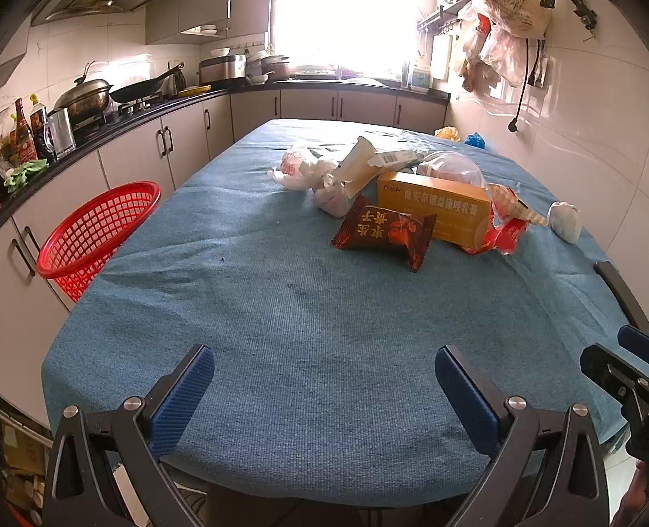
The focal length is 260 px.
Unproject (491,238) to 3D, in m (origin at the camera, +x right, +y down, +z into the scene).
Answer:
(0.148, -0.023, 0.198)

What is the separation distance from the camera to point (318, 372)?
0.437 feet

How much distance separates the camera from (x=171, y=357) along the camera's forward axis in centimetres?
13.1

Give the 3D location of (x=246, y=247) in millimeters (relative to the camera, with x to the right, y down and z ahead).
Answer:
(-64, -13, 210)

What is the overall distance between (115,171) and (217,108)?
90.2cm

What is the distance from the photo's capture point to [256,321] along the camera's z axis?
156mm

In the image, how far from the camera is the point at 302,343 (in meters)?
0.147

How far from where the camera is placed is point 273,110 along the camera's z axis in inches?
59.17

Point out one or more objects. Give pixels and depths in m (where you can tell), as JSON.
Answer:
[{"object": "long orange cardboard box", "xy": [437, 207], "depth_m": 0.210}, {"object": "barcode", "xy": [390, 158], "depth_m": 0.230}, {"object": "red plastic mesh basket", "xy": [97, 231]}, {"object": "blue cloth", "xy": [284, 311], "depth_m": 0.164}]

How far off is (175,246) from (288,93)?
164.1 centimetres

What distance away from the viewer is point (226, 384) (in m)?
0.123

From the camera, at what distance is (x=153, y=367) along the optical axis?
0.406ft

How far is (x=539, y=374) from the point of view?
0.403 ft

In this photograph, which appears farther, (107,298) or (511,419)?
(107,298)

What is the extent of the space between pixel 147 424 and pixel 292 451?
0.072 meters

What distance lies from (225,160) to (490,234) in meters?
0.371

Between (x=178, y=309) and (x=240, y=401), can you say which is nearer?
(x=240, y=401)

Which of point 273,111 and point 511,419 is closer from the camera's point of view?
point 511,419
